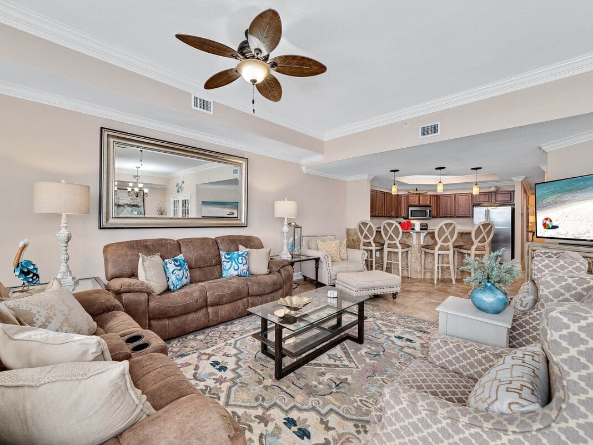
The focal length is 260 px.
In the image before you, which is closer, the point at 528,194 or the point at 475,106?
the point at 475,106

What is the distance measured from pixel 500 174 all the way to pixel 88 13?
291 inches

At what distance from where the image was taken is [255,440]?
1463 millimetres

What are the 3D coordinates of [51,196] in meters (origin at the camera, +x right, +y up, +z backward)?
(-2.07, 0.21, -2.18)

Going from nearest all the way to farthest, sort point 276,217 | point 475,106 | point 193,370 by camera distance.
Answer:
point 193,370
point 475,106
point 276,217

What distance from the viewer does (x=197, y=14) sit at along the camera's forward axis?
2014 millimetres

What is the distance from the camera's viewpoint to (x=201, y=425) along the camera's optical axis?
2.69 feet

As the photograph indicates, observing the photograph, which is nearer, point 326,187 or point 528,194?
point 326,187

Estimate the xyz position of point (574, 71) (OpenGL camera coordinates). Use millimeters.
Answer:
(2679, 1453, -2568)

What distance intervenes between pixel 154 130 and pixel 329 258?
10.2 feet

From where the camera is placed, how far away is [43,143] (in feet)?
8.41

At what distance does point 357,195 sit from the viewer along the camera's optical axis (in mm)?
6329

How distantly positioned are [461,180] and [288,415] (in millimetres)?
7883

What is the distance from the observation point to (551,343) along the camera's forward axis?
738 mm

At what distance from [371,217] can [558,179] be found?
4.46 metres

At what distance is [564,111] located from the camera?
8.64 ft

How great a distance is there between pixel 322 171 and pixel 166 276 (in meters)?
3.75

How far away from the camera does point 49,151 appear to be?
259 cm

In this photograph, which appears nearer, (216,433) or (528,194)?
(216,433)

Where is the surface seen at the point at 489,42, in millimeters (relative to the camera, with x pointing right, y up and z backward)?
(1664, 1552, -2291)

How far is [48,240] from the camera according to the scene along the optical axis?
102 inches

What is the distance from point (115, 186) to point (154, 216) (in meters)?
0.54

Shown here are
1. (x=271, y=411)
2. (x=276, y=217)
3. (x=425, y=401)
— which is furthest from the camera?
(x=276, y=217)
